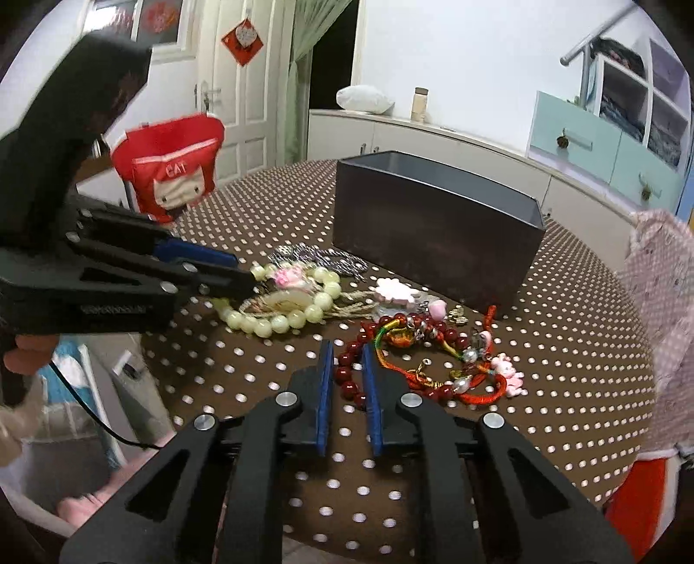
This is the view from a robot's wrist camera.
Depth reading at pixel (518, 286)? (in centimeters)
13.8 cm.
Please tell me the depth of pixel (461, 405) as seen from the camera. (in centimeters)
10.9 cm.
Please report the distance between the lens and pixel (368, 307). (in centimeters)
15.2 cm.
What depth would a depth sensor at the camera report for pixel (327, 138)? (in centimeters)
117.1 cm.
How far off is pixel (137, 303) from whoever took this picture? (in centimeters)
6.6 cm.
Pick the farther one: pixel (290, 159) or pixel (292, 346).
Pixel (290, 159).
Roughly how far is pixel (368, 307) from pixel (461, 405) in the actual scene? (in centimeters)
7.4 cm.
